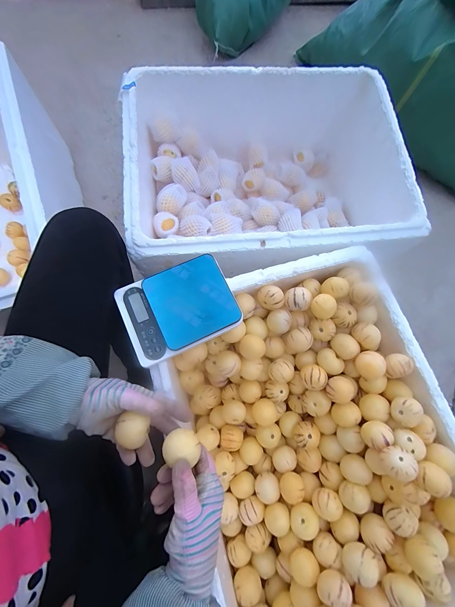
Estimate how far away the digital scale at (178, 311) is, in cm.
39.8
